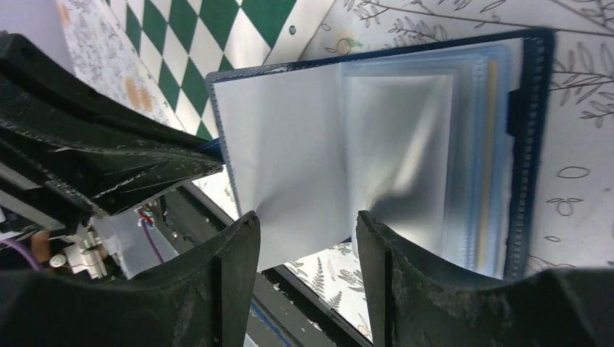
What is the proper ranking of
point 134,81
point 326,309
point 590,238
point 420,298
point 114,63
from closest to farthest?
point 420,298, point 590,238, point 326,309, point 134,81, point 114,63

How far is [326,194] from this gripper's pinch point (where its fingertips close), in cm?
1.6

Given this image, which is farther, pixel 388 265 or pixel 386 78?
pixel 386 78

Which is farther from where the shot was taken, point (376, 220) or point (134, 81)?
point (134, 81)

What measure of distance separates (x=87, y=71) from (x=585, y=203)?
0.60m

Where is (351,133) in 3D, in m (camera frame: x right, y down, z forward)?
(0.020, -0.021, 0.150)

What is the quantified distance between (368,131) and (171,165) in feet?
0.42

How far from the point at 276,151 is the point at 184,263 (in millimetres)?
69

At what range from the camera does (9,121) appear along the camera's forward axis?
13.3cm

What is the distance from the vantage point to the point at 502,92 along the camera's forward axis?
10.5 cm

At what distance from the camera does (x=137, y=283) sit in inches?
2.43

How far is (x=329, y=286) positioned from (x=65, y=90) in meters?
0.20

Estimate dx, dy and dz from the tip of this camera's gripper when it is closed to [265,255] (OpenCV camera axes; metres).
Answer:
(-0.021, 0.021, 0.006)

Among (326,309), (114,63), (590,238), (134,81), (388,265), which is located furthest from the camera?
(114,63)

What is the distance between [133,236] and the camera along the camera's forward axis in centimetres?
63.2

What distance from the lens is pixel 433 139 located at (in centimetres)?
12.2

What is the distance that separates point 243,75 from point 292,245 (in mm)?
85

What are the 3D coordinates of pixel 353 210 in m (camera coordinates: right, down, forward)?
(0.023, 0.017, 0.164)

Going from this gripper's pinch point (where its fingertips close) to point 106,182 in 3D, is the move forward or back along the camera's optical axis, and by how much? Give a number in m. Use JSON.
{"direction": "forward", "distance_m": 0.040}

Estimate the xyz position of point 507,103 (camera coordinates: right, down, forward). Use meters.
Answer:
(0.067, -0.025, 0.106)

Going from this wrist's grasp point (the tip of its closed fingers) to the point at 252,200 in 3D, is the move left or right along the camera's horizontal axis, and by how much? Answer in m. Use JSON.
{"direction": "left", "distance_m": 0.026}

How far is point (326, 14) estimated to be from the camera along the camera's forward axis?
0.15 metres

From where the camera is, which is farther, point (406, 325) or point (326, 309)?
point (326, 309)

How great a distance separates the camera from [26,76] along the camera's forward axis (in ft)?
0.49

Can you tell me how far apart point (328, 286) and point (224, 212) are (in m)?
0.14

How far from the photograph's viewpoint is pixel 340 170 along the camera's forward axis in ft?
0.52

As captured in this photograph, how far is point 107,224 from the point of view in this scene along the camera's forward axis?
78.0cm
